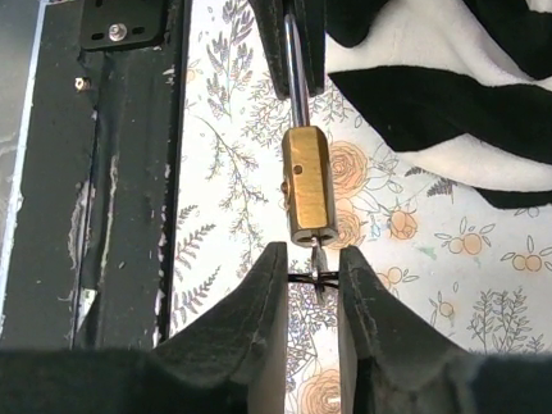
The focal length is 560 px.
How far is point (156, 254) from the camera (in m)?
0.379
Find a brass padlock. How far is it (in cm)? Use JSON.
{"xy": [306, 160], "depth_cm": 13.3}
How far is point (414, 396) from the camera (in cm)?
4.4
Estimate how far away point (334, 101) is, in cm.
38.3
